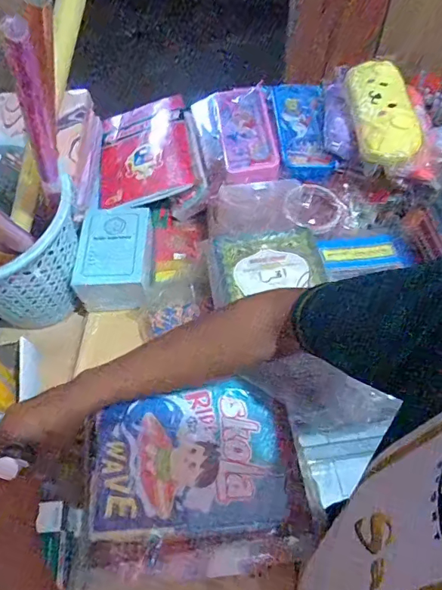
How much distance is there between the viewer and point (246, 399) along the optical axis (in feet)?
1.801

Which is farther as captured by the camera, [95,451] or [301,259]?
[301,259]

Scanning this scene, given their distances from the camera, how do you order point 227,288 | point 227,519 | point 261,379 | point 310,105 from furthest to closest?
point 310,105 → point 227,288 → point 261,379 → point 227,519

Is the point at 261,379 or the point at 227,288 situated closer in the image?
the point at 261,379

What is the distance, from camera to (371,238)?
28.54 inches

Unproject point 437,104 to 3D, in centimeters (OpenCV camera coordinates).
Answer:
(38.7, -34.1, 80.8)

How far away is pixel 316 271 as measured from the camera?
24.45 inches

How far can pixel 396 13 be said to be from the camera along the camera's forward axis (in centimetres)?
77.1

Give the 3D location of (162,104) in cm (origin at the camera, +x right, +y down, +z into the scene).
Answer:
(-12.0, -38.7, 90.7)

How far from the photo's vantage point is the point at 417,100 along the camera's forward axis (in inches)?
29.88

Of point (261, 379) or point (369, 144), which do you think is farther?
point (369, 144)

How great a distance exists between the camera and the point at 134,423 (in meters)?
0.543

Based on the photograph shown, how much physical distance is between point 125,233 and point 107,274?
80 mm

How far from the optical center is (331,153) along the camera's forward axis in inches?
28.17

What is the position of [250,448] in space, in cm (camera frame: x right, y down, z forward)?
(3.4, 17.9, 53.0)

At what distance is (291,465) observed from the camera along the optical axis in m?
0.525

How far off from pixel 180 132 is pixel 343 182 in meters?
0.316

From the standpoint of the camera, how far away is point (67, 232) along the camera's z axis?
634 mm

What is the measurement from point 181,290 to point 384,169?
35.3 centimetres

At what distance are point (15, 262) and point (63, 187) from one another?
124 mm

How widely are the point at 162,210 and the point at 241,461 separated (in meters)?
0.477

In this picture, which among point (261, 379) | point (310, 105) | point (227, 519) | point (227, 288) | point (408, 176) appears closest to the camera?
point (227, 519)

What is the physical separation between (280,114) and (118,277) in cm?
41.2
